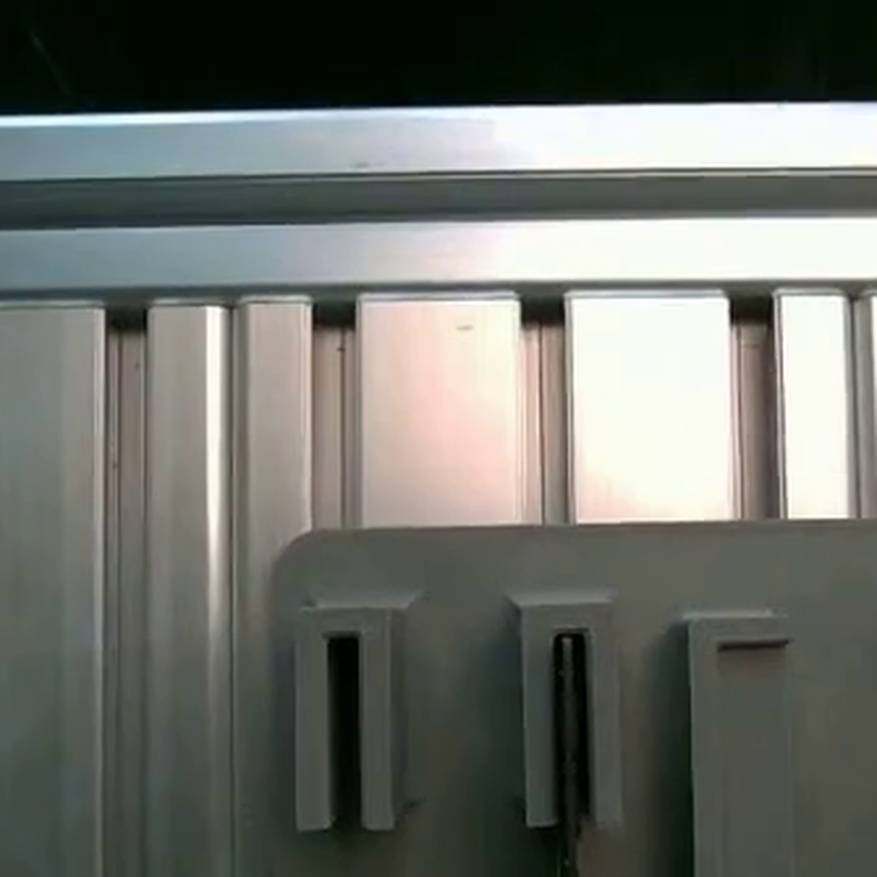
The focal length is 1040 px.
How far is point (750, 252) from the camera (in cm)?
19.6
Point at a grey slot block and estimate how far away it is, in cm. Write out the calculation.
Pixel: (736, 650)
Opposite edges: (693, 789), (793, 786)
Apparent size = √((793 - 693)² + (789 - 786)²) = 100 px
Physical size ≈ 1.8 cm
Distance = focal length · physical size / apparent size = 1040 · 1.8 / 100 = 18.7 cm
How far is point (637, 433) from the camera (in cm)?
19.3
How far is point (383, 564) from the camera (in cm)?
18.8
